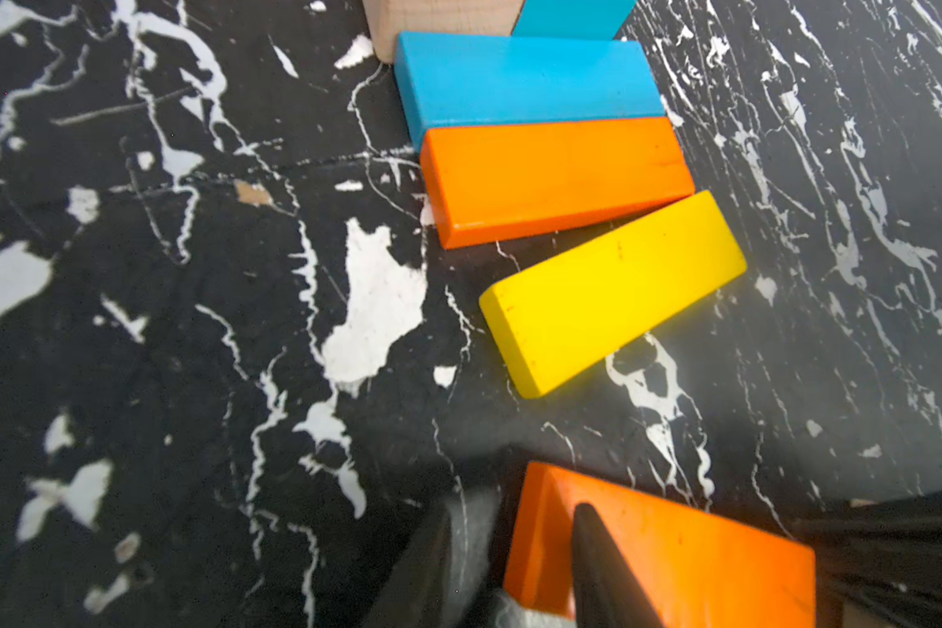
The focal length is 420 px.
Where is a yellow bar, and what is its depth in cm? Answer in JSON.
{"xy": [612, 292], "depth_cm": 12.0}
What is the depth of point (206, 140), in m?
0.11
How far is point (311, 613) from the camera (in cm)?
8.9
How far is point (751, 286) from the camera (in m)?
0.16
